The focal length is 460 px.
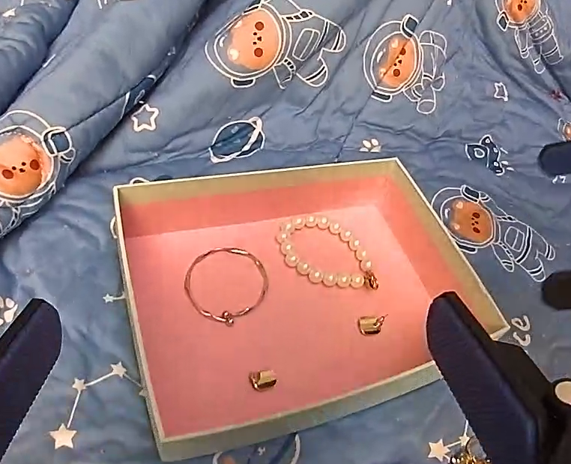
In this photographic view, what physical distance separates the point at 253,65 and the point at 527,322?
28.8 centimetres

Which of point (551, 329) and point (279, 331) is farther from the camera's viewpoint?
point (551, 329)

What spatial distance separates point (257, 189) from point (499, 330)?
17.6cm

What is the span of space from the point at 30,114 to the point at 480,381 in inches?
10.95

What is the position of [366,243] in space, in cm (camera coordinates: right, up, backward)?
(5.9, -0.9, -33.3)

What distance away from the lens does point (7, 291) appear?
9.22 inches

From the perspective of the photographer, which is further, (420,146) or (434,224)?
(420,146)

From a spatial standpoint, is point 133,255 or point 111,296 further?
point 133,255

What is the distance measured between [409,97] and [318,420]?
0.31 m

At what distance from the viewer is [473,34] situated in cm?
43.6

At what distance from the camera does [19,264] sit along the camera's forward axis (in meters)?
0.25

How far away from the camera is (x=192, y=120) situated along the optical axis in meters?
0.34

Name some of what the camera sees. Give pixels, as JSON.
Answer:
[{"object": "thin silver wire bangle", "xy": [225, 284]}, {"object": "white pearl bracelet", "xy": [324, 250]}]

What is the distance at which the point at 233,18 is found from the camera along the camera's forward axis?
0.34m

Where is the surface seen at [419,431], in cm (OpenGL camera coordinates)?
(7.9, -11.8, -24.5)

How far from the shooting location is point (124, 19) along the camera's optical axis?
27.6cm

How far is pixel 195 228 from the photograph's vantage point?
0.30 metres

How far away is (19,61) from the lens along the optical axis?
0.26 meters
